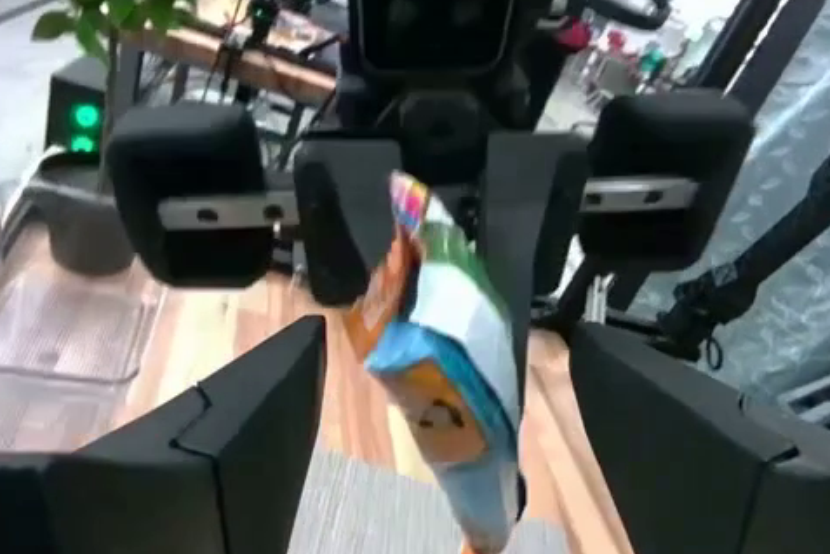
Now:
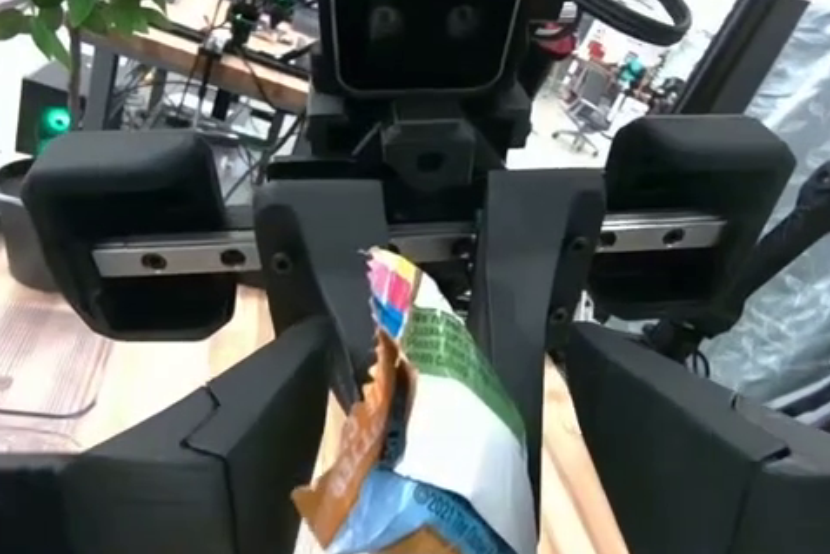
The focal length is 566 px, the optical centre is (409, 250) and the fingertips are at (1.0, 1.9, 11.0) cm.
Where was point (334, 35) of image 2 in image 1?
[360, 24]
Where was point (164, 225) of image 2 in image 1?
[215, 187]
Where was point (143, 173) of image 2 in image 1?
[203, 137]
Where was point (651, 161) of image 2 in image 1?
[631, 132]
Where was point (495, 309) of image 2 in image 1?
[491, 249]
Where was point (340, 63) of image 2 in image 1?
[364, 47]
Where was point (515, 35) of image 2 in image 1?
[513, 23]
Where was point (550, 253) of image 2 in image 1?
[539, 204]
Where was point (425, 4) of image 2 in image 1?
out of view
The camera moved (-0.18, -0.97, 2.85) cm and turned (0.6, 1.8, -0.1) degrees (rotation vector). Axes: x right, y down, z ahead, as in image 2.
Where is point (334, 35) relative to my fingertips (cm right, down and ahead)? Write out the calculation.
Match in image 1: (360, 24)
Lens distortion: small
Corrected for the turn = (360, 24) rotated by (-0.6, -1.8, 0.1) degrees = (343, 30)
Disparity in x = 343 − 334 = 9 px, too small to triangulate
Estimated depth ≈ 14.3 cm
Right of the camera = (x − centre x) × depth ÷ focal length = (334 − 409) × 14.3 ÷ 566 = -1.9 cm
Down from the camera = (y − centre y) × depth ÷ focal length = (35 − 250) × 14.3 ÷ 566 = -5.4 cm
From the fingertips = (right, down, depth) − fingertips = (-1.9, -5.4, 14.3) − (1.0, 1.9, 11.0) = (-2.9, -7.3, 3.3) cm
Between the fingers? no
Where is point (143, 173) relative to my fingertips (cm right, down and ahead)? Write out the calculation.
Match in image 1: (203, 137)
Lens distortion: small
Corrected for the turn = (203, 137) rotated by (-0.6, -1.8, 0.1) degrees = (183, 141)
Disparity in x = 183 − 143 = 40 px
Pixels from centre = 183 − 409 = -226 px
Depth = (focal length × move right − pixels from centre × move ahead) ÷ disparity = (566 × (-0.18) − (-226) × 2.85) ÷ 40 = (-101.88 − (-644.1)) ÷ 40 = 542.22 ÷ 40 = 13.6 cm
Right of the camera = (x − centre x) × depth ÷ focal length = (143 − 409) × 13.6 ÷ 566 = -6.4 cm
Down from the camera = (y − centre y) × depth ÷ focal length = (173 − 250) × 13.6 ÷ 566 = -1.9 cm
From the fingertips = (right, down, depth) − fingertips = (-6.4, -1.9, 13.6) − (1.0, 1.9, 11.0) = (-7.4, -3.8, 2.6) cm
Between the fingers? no
